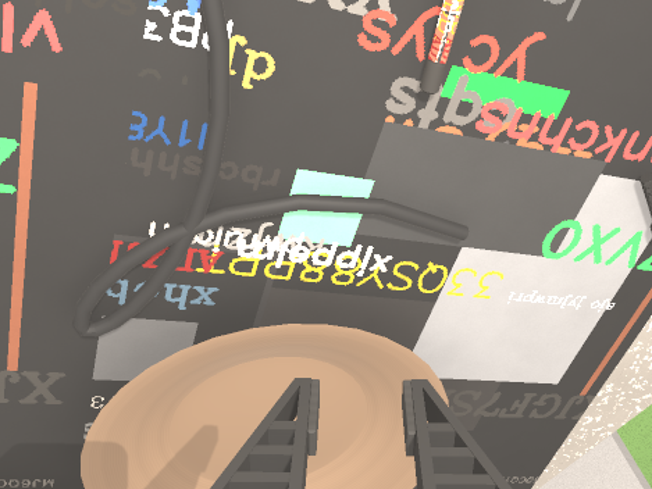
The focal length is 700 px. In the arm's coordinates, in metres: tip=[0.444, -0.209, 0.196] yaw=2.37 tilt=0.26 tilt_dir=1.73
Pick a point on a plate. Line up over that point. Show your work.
Plate: pixel (224, 402)
Going straight down, the gripper lands at: (281, 99)
Offset right in the picture ~ -0.033 m
Offset up in the picture ~ -0.148 m
Picture right, in the arm's axes = (cos(yaw), sin(yaw)) = (cos(2.37), sin(2.37)) = (-0.717, 0.697)
Picture up, in the arm's axes = (-sin(yaw), cos(yaw)) = (-0.697, -0.717)
Move = offset right * picture right + offset up * picture up = -0.033 * (-0.717, 0.697) + (-0.148) * (-0.697, -0.717) = (0.127, 0.083) m
Goal = tip + move = (0.444, -0.209) + (0.127, 0.083) = (0.571, -0.126) m
Length of the move = sqrt(0.127**2 + 0.083**2) = 0.152 m
Lined up to begin with (within 0.02 m)? 0.152 >= 0.02, so no
